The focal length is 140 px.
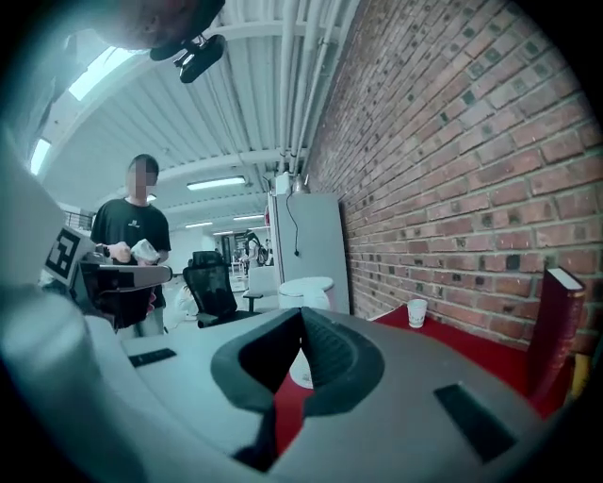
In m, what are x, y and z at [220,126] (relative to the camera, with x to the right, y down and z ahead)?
(-1.161, -1.646, 1.576)

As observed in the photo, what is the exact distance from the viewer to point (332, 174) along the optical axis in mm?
1298

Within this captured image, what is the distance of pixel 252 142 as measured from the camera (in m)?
2.082

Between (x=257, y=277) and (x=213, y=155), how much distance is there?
7.662 ft

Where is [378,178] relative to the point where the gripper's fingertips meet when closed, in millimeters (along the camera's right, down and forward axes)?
(430, -384, 569)

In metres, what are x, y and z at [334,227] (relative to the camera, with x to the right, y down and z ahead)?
(0.267, -0.094, 1.063)

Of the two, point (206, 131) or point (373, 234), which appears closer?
point (373, 234)

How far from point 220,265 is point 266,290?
0.825m

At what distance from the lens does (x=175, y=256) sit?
309.5 cm

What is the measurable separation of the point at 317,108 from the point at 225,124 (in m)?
1.270

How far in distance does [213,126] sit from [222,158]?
69.5 centimetres

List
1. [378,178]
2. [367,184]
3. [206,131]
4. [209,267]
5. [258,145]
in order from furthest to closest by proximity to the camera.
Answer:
1. [258,145]
2. [206,131]
3. [209,267]
4. [367,184]
5. [378,178]

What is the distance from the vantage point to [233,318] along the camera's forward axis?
3.966 feet

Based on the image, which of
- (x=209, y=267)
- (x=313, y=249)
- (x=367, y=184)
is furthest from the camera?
(x=209, y=267)

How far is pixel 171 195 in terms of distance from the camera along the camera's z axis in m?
2.900

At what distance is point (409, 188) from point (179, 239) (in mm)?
4576

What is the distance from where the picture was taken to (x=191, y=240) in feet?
10.622

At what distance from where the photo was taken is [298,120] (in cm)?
131.8

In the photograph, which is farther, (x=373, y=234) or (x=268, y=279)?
(x=268, y=279)

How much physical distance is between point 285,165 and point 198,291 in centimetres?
231.3

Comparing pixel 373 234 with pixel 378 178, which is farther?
pixel 373 234

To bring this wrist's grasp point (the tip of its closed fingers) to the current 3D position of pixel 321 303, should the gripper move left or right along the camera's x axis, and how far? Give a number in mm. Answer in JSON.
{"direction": "right", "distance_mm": 44}

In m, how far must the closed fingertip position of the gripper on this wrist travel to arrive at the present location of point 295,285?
0.223

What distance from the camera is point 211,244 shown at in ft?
11.119

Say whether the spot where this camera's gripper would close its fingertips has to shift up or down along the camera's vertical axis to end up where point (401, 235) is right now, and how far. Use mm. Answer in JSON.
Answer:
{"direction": "up", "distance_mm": 75}

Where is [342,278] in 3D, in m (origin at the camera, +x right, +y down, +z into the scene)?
(0.328, 0.298, 1.051)

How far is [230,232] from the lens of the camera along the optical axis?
11.459 ft
